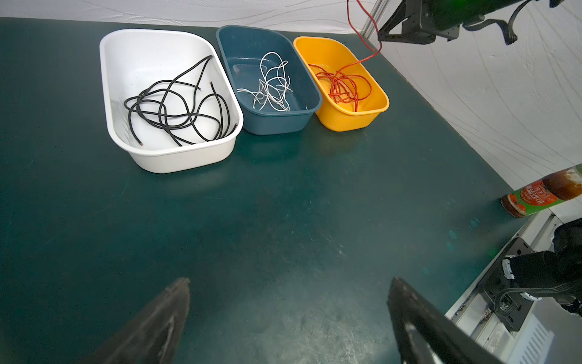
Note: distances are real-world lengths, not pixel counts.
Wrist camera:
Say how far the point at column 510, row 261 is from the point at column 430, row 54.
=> Approx. 58.3cm.
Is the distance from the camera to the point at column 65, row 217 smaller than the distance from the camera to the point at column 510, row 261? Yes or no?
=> Yes.
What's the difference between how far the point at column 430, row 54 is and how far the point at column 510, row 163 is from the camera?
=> Approx. 9.2cm.
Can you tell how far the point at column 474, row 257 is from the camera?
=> Approx. 37.9cm.
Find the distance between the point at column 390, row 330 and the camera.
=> Approx. 27.6cm.
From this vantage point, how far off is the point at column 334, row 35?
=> Approx. 71.1cm.
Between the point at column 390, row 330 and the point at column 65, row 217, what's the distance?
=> Approx. 43.1cm.
